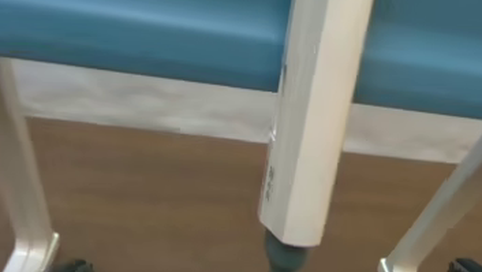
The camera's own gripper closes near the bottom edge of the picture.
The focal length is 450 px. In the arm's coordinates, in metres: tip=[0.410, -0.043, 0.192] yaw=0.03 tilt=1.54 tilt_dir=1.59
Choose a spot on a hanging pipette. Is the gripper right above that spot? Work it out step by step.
Hanging pipette: at (320, 84)
Spot straight below the gripper: below the image
Error right in the image ≈ 0.010 m
Error up in the image ≈ 0.055 m
Image right, in the arm's axes = (cos(yaw), sin(yaw)) = (cos(0.03), sin(0.03)) = (1.000, 0.030)
Image up, in the arm's axes = (-sin(yaw), cos(yaw)) = (-0.030, 1.000)
Move = error right × image right + error up × image up = 0.010 × (1.000, 0.030) + 0.055 × (-0.030, 1.000) = (0.008, 0.055) m
New position = tip + move = (0.410, -0.043) + (0.008, 0.055) = (0.418, 0.012) m
Distance to move = √(0.008² + 0.055²) = 0.056 m
Lined up (within 0.02 m)? 0.056 ≥ 0.02, so no
